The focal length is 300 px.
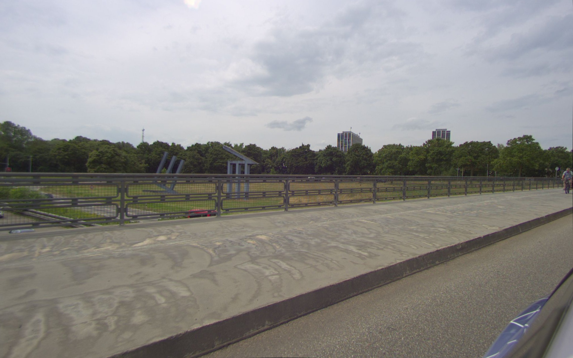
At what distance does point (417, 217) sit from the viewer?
27.4ft

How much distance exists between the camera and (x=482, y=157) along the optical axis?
235 ft

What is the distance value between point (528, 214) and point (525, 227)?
1995mm

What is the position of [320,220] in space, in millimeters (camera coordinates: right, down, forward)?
(933, 1070, 7404)

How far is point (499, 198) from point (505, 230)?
365 inches

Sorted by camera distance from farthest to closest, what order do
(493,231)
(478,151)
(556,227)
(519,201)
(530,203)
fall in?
1. (478,151)
2. (519,201)
3. (530,203)
4. (556,227)
5. (493,231)

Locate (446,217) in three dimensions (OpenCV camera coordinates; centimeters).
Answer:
(469, 117, 846)

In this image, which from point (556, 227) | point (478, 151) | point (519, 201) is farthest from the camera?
point (478, 151)

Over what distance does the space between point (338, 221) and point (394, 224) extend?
138cm

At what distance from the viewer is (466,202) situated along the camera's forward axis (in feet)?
40.9

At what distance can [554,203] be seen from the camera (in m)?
12.9

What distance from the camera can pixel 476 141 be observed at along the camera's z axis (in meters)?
74.6

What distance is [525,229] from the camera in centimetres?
805

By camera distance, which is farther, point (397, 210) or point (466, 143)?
point (466, 143)

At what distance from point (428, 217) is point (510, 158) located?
71.7 metres

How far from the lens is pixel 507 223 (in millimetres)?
7884

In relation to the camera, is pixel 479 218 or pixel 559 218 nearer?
pixel 479 218

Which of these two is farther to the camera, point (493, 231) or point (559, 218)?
point (559, 218)

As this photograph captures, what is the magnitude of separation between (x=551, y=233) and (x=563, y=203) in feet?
27.9

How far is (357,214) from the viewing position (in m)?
8.55

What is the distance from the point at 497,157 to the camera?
71.8 metres

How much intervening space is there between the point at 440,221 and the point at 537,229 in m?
2.83

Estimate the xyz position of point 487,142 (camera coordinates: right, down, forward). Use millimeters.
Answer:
(50472, -7957, 72998)
